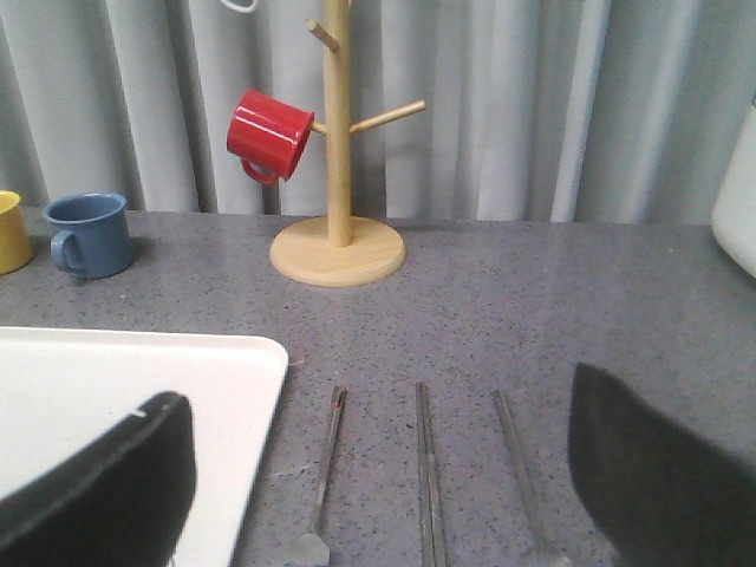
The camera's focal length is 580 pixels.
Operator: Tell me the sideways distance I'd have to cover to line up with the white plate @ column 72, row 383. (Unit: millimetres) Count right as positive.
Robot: -238
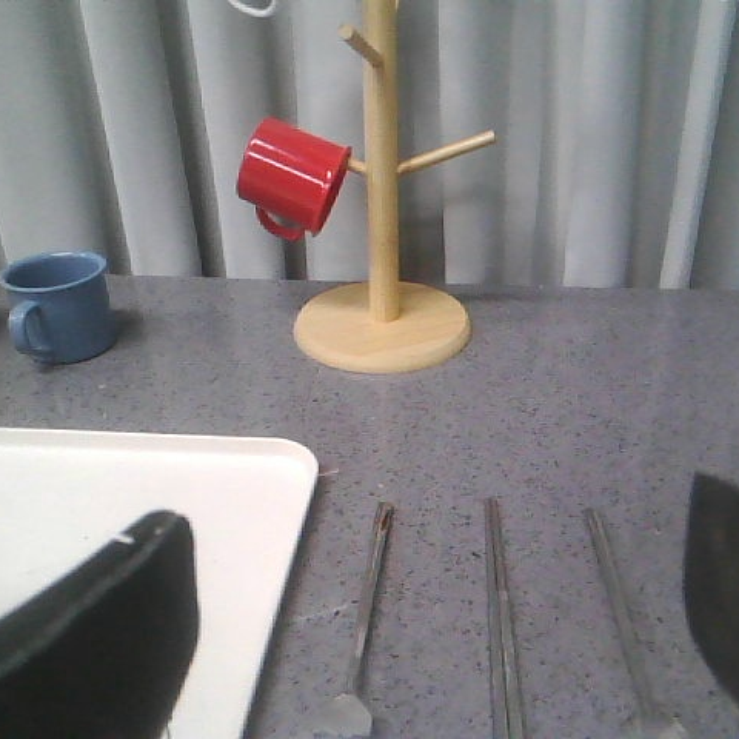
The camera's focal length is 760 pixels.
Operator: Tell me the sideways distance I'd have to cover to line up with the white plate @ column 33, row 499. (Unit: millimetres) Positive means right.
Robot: -241
